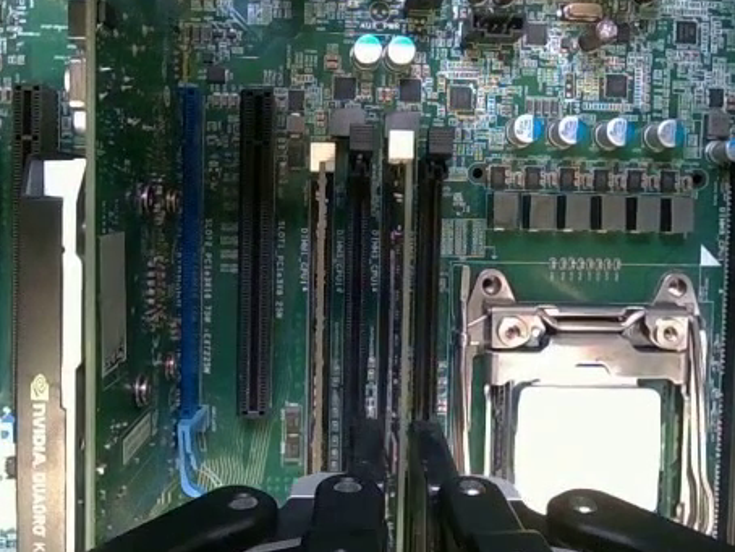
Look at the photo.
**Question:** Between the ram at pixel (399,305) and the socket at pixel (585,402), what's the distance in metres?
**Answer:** roughly 0.060 metres

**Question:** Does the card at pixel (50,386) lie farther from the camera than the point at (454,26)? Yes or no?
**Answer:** no

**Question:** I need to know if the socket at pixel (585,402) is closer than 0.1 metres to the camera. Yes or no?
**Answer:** no

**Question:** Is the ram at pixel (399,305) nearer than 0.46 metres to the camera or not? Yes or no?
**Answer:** yes

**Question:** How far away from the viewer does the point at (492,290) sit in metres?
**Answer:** roughly 0.186 metres

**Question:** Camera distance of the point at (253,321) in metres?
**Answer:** roughly 0.179 metres

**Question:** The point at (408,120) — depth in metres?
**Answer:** roughly 0.178 metres

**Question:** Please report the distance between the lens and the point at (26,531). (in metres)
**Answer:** roughly 0.113 metres

